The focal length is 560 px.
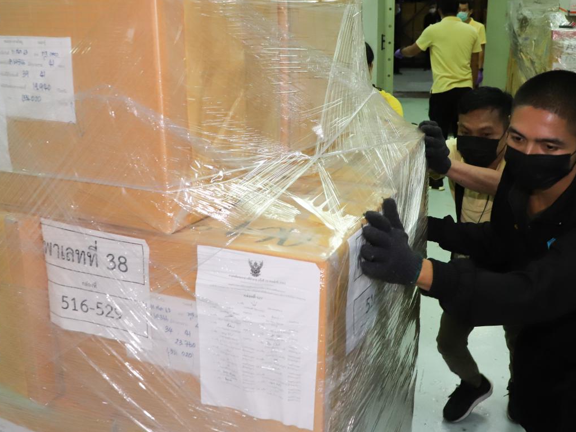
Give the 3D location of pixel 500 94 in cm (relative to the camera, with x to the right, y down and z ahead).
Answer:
(73, -42, 194)

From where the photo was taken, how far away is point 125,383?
1.00m

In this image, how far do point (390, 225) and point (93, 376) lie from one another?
0.61 meters

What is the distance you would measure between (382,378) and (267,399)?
0.41m

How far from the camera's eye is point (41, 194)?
998 mm

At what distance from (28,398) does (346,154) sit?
828 mm

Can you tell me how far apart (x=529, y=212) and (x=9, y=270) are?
1.19m

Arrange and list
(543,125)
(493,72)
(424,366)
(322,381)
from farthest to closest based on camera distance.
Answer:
(493,72)
(424,366)
(543,125)
(322,381)

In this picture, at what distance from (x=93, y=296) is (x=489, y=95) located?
4.89 ft

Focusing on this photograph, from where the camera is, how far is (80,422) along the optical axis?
1086 millimetres

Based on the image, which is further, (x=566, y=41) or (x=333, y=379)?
(x=566, y=41)

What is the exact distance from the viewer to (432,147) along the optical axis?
5.05 feet

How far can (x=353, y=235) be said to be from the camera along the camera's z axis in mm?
910

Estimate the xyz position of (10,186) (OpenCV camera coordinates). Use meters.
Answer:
(-0.52, -0.05, 1.03)

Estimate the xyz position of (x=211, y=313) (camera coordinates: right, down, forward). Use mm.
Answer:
(-120, 154, 882)

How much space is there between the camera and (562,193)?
1.29 metres

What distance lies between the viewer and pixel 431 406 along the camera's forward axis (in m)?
2.20

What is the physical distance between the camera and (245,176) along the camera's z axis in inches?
39.1

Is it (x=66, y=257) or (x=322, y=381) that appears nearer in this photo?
(x=322, y=381)

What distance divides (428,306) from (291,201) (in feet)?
6.94

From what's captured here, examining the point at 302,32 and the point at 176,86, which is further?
the point at 302,32

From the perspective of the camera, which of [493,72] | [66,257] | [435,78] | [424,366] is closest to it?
[66,257]

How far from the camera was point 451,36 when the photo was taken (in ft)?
16.7
